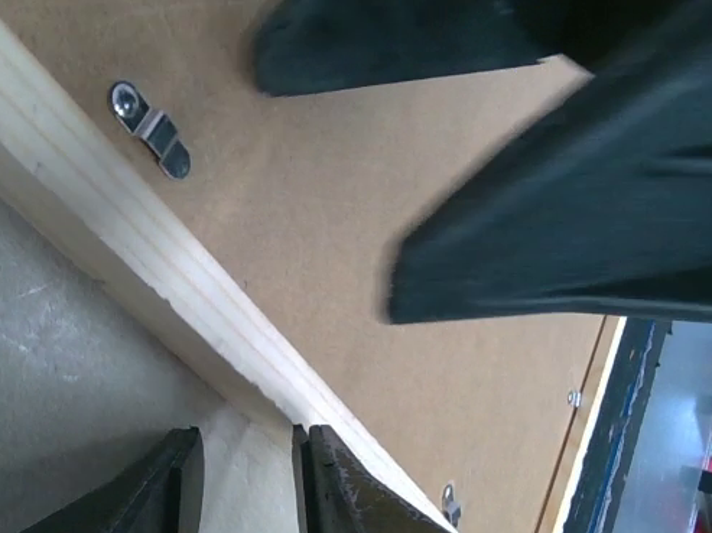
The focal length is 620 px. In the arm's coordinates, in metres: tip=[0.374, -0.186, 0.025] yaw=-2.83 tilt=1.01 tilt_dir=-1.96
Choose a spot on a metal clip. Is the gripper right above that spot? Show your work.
Metal clip: pixel (145, 120)
Going straight down, the gripper lands at: (213, 429)
Error right in the picture: about -0.027 m
Error up in the picture: about 0.071 m
Picture right, in the arm's axes = (cos(yaw), sin(yaw)) = (cos(-2.83), sin(-2.83)) = (-0.952, -0.307)
Picture up, in the arm's axes = (-sin(yaw), cos(yaw)) = (0.307, -0.952)
Move = error right * picture right + error up * picture up = -0.027 * (-0.952, -0.307) + 0.071 * (0.307, -0.952) = (0.048, -0.059) m
Goal = tip + move = (0.374, -0.186) + (0.048, -0.059) = (0.422, -0.245) m
Distance to move = sqrt(0.048^2 + (-0.059)^2) = 0.076 m
Lined up (within 0.02 m)? 0.076 >= 0.02, so no
